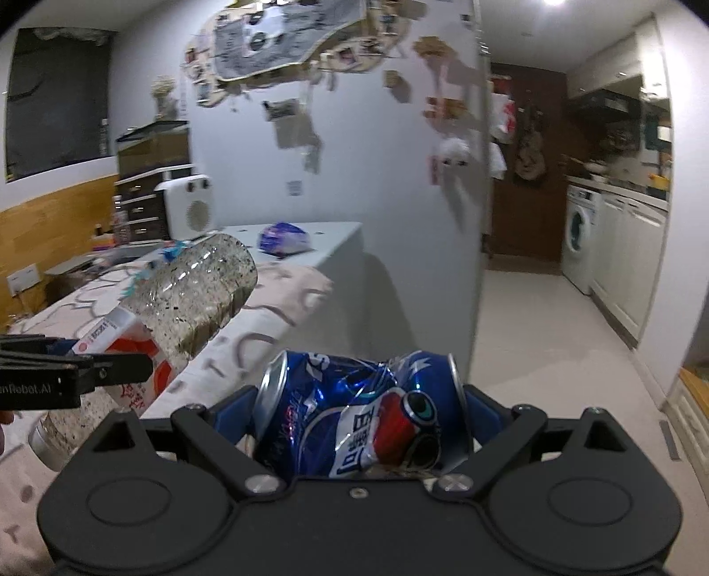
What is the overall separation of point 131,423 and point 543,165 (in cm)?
337.6

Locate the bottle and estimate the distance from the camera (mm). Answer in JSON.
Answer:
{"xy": [191, 297], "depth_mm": 197}

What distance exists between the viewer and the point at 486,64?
825 millimetres

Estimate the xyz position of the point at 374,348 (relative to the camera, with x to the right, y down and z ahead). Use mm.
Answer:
(48, 158, 1305)

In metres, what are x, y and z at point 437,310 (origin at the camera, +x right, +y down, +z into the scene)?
(0.288, 0.009, 1.241)

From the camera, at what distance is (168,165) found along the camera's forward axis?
3.475ft

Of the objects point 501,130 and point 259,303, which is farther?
point 501,130

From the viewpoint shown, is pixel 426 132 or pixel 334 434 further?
pixel 426 132

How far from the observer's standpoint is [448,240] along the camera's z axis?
1.116 m

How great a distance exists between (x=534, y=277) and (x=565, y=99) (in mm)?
1825

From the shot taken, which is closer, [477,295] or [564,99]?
[477,295]

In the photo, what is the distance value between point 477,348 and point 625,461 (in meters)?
1.768

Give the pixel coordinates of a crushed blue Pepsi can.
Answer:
(354,412)

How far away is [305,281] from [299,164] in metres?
0.696

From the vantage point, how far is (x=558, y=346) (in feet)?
5.451

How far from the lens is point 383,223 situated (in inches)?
45.09

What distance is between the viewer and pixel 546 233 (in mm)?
2832

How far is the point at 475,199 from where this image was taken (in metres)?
1.029

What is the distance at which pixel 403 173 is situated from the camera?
104.8 centimetres
